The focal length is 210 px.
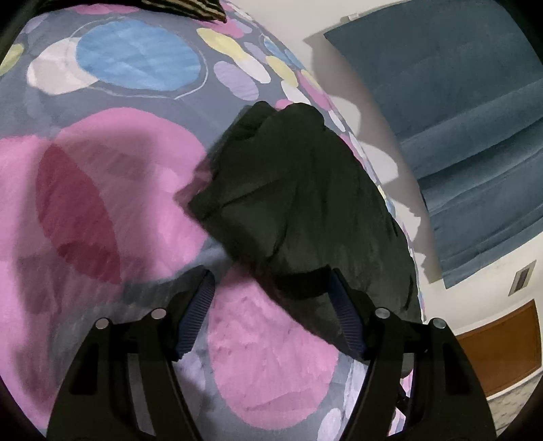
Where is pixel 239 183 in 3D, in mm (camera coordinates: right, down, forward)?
(-18, -20, 111)

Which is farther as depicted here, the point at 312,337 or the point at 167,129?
the point at 312,337

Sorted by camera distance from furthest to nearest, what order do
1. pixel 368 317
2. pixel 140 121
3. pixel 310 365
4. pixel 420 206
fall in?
pixel 420 206, pixel 310 365, pixel 140 121, pixel 368 317

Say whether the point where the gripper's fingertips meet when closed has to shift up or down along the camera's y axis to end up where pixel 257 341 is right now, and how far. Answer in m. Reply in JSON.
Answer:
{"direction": "down", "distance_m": 0.042}

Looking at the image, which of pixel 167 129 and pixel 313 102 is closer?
pixel 167 129

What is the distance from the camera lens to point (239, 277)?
0.127 m

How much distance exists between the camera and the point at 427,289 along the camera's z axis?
113.6 centimetres

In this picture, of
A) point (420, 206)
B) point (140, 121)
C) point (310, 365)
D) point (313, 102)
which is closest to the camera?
point (140, 121)

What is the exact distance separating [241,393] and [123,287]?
0.292 ft

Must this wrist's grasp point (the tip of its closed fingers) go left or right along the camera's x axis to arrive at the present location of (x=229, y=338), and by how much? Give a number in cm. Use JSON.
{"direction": "left", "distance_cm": 2.4}

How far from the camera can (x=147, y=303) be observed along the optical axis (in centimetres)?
8.0

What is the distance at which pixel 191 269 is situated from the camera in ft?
0.344

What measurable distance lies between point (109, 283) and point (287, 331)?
0.121 meters

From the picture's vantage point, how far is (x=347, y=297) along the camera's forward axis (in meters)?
0.090

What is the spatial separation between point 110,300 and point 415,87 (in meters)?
0.785

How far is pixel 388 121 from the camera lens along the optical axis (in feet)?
1.833

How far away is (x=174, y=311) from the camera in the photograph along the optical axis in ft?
0.235

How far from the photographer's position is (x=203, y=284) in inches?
3.64

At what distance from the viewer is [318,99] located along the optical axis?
467 millimetres

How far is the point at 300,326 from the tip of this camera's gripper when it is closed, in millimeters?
58

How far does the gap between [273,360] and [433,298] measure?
67.54 inches

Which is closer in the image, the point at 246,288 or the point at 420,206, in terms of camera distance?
the point at 246,288

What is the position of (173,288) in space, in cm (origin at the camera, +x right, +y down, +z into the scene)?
(-5.0, 3.4, 9.3)

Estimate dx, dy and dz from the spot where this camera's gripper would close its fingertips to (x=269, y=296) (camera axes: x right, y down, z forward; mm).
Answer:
(-2, 19, 8)

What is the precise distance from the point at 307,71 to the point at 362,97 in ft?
0.766

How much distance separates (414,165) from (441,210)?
0.941 feet

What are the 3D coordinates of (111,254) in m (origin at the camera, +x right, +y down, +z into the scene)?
(-0.073, 0.016, 0.073)
